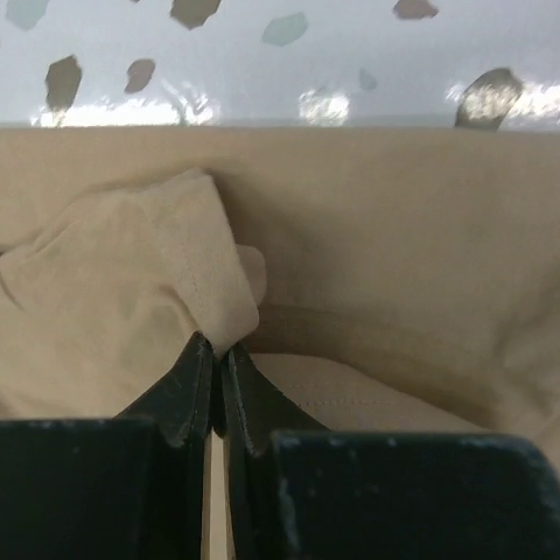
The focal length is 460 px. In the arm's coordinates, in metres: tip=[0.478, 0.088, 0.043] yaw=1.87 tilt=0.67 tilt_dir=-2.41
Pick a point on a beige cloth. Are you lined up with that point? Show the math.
Beige cloth: pixel (424, 253)
Where the gripper would land, going straight down: (235, 322)
Offset right in the picture: about 0.061 m
Offset up in the picture: about 0.030 m
Picture right, in the arm's axes = (cos(yaw), sin(yaw)) = (cos(1.87), sin(1.87)) = (-0.295, 0.956)
Picture up, in the arm's axes = (-sin(yaw), cos(yaw)) = (-0.956, -0.295)
Move = offset right * picture right + offset up * picture up = 0.061 * (-0.295, 0.956) + 0.030 * (-0.956, -0.295) = (-0.047, 0.049) m
New position = tip + move = (0.478, 0.088) + (-0.047, 0.049) = (0.431, 0.137) m
Length of the move = sqrt((-0.047)^2 + 0.049^2) = 0.068 m
Lined up (within 0.02 m)? 0.068 >= 0.02, so no
